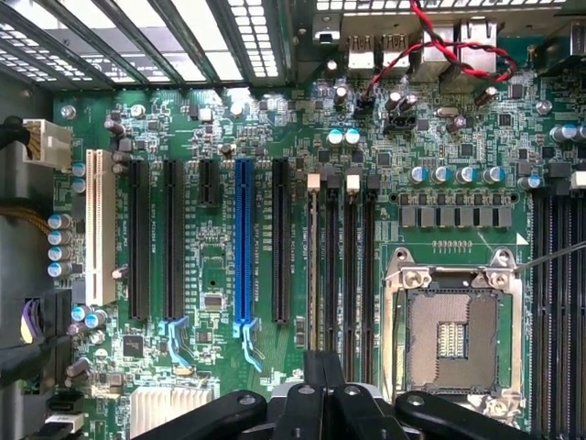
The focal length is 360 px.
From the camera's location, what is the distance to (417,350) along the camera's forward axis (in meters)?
0.201

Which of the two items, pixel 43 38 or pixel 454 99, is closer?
pixel 43 38

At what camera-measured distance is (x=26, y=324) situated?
177 mm

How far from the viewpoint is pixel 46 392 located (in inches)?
8.15

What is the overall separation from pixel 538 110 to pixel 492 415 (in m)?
0.170

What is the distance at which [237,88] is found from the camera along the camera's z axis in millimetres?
207

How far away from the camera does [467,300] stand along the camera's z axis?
0.199 m

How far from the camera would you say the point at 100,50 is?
0.164m

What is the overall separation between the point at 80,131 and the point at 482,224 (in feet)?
0.774

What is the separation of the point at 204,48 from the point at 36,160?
108 mm

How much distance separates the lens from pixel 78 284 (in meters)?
0.209

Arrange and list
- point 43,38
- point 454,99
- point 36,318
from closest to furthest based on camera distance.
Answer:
point 43,38 < point 36,318 < point 454,99

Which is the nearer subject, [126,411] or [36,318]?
[36,318]

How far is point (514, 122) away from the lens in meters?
0.199

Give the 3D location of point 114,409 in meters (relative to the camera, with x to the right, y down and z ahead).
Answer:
(-0.105, 0.109, 0.211)

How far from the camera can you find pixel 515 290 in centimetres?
19.8

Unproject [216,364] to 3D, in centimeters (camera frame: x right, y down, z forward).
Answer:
(-4.4, 8.1, 20.8)

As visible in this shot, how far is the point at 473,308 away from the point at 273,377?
0.392ft

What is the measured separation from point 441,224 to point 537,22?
0.352 ft

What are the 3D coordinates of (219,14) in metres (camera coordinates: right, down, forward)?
(-0.027, -0.079, 0.134)

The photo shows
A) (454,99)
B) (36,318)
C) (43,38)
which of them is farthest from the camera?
(454,99)

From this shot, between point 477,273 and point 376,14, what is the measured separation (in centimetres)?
14.4
